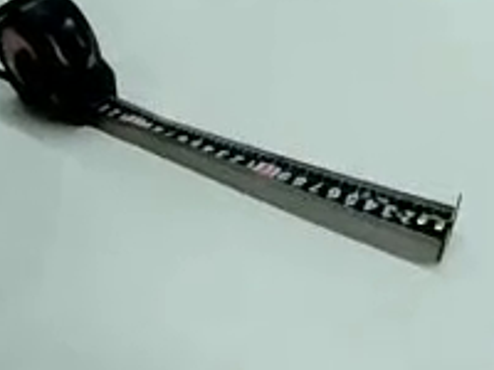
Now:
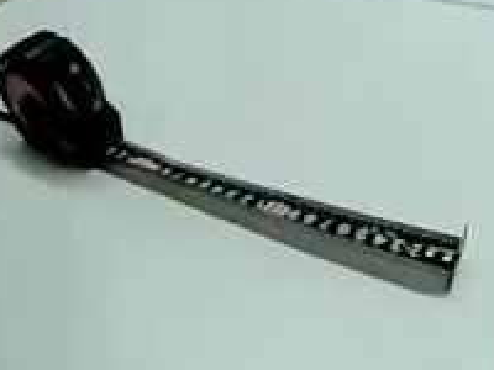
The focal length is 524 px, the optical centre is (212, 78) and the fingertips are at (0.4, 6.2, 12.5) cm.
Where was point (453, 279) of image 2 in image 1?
[444, 249]
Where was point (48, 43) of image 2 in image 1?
out of view
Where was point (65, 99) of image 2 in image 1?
[59, 54]
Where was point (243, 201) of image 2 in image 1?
[233, 161]
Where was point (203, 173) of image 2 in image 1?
[195, 132]
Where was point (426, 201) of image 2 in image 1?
[421, 169]
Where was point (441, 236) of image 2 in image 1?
[434, 204]
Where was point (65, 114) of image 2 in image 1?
[58, 69]
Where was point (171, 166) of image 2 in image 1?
[163, 124]
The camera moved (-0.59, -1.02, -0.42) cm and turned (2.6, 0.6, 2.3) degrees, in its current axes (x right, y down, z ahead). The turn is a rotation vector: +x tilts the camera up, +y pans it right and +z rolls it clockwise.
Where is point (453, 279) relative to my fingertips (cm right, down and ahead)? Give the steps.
In image 1: (444, 249)
Lens distortion: too large to triangulate
Depth by eye ≈ 21.2 cm
Right of the camera ≈ 11.2 cm
Down from the camera ≈ 9.4 cm
From the fingertips = (right, down, depth) − fingertips = (11.2, 9.4, 21.2) − (0.4, 6.2, 12.5) = (10.8, 3.2, 8.7) cm
Between the fingers? no
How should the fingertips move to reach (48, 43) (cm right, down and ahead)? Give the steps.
In image 1: out of view, so can't triangulate
Depth by eye ≈ 34.1 cm
Right of the camera ≈ -11.1 cm
Down from the camera ≈ -2.4 cm
From the fingertips = (right, down, depth) − fingertips = (-11.1, -2.4, 34.1) − (0.4, 6.2, 12.5) = (-11.5, -8.6, 21.6) cm
Between the fingers? no
